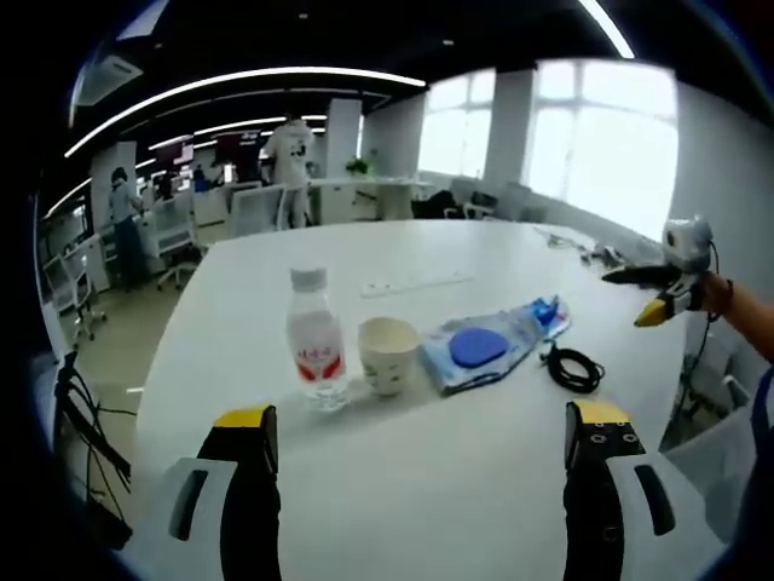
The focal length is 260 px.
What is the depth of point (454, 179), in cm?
304.8
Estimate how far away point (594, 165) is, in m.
1.764
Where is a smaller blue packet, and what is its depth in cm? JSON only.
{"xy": [547, 315], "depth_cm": 47.7}
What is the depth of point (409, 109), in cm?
417.0
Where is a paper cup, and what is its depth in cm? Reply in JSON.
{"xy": [388, 354], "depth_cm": 26.8}
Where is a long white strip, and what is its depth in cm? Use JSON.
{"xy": [415, 285], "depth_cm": 58.6}
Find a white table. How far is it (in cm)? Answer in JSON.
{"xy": [399, 484], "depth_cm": 20.6}
